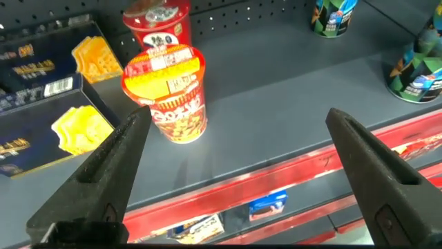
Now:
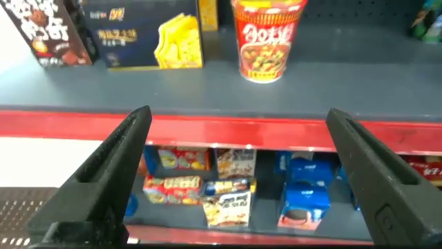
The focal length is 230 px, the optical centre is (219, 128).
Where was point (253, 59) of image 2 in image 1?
[170, 131]
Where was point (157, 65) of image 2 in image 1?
[69, 155]
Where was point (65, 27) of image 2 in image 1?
out of view
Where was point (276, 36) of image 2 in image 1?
[185, 110]
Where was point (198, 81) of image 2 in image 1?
hidden
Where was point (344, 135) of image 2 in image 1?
on the gripper
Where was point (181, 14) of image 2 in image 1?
[72, 108]
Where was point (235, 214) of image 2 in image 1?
[210, 231]
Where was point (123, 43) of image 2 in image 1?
[14, 153]
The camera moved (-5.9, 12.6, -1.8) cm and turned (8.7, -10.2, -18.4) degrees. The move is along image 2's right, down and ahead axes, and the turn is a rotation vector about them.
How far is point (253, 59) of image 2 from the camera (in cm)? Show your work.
Match in image 1: (170, 131)
Lens distortion: small
With the camera's turn undone = (170, 131) rotated by (-8.7, 10.2, 18.4) degrees = (207, 156)
Parallax in y = 156 - 59 = 97 px
Pixels from centre = 156 - 128 = 28 px
Depth = (focal length * move down - pixels from centre * move ahead) / parallax = (230 * 12.6 - 28 * (-1.8)) / 97 = (2898 - (-50.4)) / 97 = 2948.4 / 97 = 30.4 cm
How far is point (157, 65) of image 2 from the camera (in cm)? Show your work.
Match in image 1: (69, 155)
Lens distortion: small
With the camera's turn undone = (69, 155) rotated by (-8.7, 10.2, 18.4) degrees = (114, 147)
Parallax in y = 147 - 65 = 82 px
Pixels from centre = 147 - 128 = 19 px
Depth = (focal length * move down - pixels from centre * move ahead) / parallax = (230 * 12.6 - 19 * (-1.8)) / 82 = (2898 - (-34.2)) / 82 = 2932.2 / 82 = 35.8 cm
